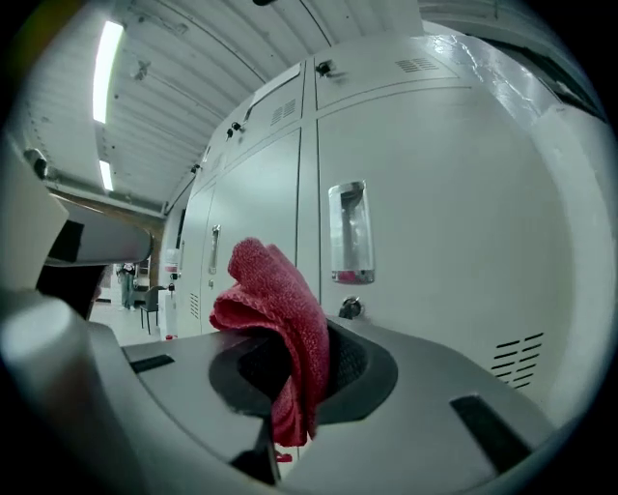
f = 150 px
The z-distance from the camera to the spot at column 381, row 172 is 13.7 cm.
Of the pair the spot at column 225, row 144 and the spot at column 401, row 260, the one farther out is the spot at column 225, row 144.
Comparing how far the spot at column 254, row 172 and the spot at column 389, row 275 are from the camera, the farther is the spot at column 254, row 172.
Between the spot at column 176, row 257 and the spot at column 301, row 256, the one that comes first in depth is the spot at column 301, row 256.
